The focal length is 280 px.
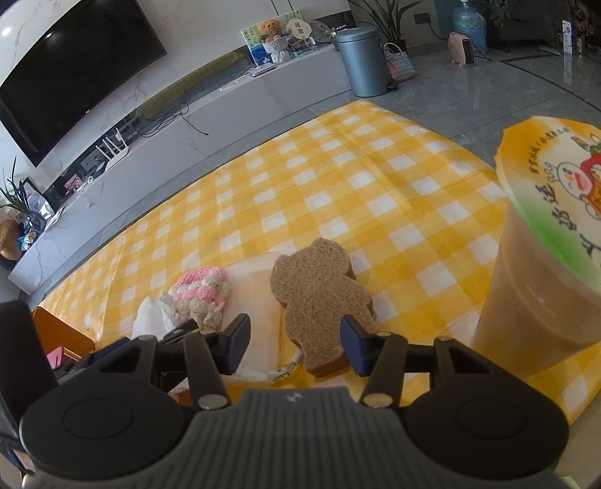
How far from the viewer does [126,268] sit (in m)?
0.40

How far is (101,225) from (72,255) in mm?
386

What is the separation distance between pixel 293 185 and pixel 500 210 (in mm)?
252

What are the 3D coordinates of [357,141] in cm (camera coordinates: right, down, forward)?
(8.6, -15.8, 37.4)

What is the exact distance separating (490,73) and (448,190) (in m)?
1.68

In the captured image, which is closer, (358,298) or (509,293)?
(509,293)

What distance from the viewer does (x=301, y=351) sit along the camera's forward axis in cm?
21.8

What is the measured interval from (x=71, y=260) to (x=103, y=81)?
1203 millimetres

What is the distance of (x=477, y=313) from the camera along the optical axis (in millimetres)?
187

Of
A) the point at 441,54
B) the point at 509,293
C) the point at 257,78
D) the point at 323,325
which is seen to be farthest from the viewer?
the point at 441,54

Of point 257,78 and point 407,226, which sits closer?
point 407,226

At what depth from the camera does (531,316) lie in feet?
0.23

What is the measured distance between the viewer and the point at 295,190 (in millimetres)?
355

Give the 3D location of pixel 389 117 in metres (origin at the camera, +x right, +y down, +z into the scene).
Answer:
(0.145, -0.213, 0.390)

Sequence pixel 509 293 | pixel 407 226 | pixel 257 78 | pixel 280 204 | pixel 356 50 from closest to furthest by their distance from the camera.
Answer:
1. pixel 509 293
2. pixel 407 226
3. pixel 280 204
4. pixel 356 50
5. pixel 257 78

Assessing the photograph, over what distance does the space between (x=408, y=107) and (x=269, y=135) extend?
0.71m

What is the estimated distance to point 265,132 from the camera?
1.41 metres

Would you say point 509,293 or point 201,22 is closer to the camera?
point 509,293

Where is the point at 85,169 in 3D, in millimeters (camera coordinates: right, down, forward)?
(-1424, -564, 1449)

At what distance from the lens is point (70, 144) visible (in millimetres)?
1288

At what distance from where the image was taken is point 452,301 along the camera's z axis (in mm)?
201

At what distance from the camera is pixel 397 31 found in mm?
1245

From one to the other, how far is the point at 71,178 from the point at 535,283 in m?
2.20
